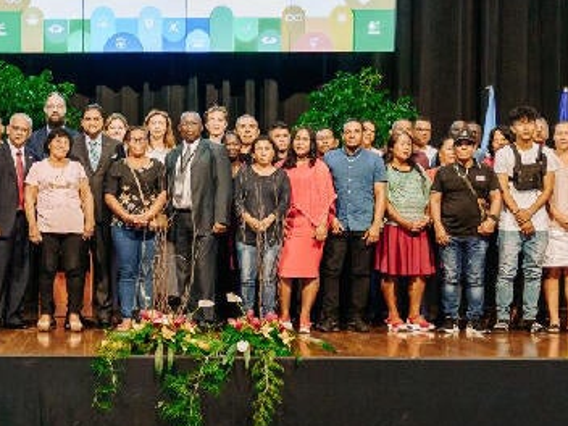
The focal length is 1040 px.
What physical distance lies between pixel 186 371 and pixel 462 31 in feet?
21.8

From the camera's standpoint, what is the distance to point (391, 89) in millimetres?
10295

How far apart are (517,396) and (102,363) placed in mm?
1759

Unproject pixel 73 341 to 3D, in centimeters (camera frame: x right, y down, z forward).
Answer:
(-111, 68, 542)

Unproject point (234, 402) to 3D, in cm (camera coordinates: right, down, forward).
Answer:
(-21, 80, 439)

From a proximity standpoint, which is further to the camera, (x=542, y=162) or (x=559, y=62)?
(x=559, y=62)

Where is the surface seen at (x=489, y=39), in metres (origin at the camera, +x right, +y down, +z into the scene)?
(1.94, -1.65, 10.16)

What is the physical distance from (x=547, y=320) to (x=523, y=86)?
377cm

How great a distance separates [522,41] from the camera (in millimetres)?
10216

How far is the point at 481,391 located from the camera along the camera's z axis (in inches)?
179

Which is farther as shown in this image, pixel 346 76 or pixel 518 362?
pixel 346 76

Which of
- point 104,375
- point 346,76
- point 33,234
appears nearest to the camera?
point 104,375

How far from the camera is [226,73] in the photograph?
33.0ft

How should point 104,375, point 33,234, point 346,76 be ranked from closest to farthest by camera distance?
point 104,375, point 33,234, point 346,76

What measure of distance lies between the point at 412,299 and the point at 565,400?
231 cm

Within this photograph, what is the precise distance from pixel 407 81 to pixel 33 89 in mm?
3695

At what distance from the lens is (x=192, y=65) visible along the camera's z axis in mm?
10033

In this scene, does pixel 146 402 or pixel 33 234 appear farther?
pixel 33 234

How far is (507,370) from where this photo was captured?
4554 millimetres

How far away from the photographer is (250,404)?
173 inches

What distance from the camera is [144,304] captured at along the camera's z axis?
644 centimetres

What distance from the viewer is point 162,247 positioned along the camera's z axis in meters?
5.99

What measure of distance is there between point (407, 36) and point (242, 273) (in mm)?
4388
